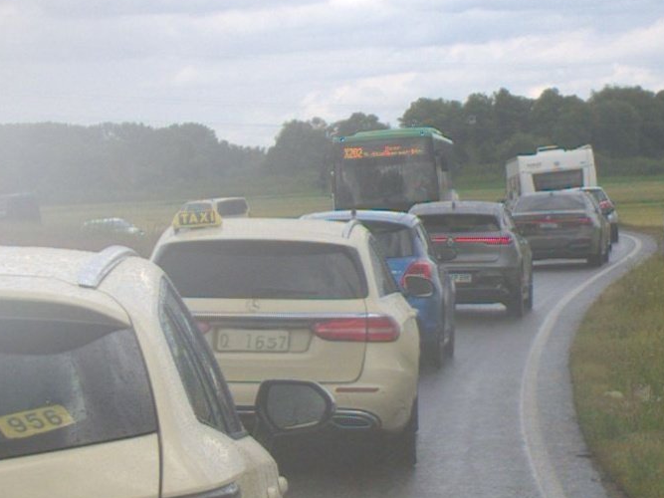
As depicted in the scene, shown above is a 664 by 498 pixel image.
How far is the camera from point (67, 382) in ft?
22.8

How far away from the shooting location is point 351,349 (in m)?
19.0

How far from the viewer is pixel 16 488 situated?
246 inches

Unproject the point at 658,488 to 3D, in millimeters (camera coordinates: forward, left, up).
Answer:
(18289, -1739, -1271)

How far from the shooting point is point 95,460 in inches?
250

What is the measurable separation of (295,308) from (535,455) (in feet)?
9.10

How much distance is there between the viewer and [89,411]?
6.68 metres

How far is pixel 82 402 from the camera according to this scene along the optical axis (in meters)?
7.06

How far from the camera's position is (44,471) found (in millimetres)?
6323

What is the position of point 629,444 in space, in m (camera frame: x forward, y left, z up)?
(21.35, -1.85, -1.21)

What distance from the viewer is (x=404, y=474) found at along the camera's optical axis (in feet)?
64.7

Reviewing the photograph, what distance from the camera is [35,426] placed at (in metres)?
7.10

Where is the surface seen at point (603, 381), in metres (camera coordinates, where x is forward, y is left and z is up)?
(29.62, -2.35, -1.14)
